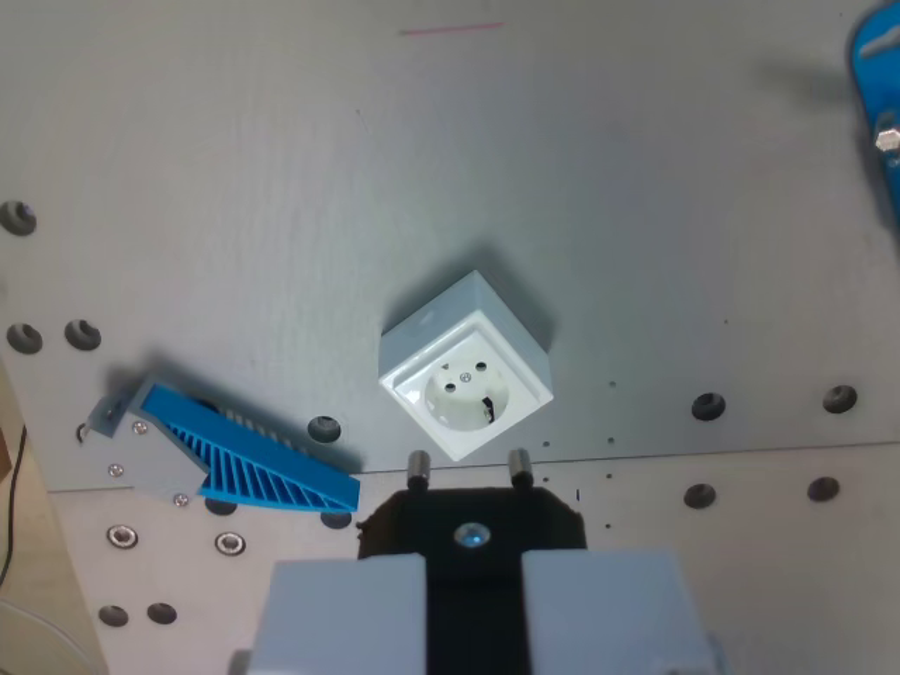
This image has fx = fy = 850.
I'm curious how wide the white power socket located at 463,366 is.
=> About 7 centimeters.
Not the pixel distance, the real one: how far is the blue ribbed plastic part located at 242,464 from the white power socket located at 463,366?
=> About 13 centimeters.
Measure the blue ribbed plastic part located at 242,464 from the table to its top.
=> Its top is 4 centimeters up.
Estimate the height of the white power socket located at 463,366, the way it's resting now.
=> It stands 5 centimeters high.
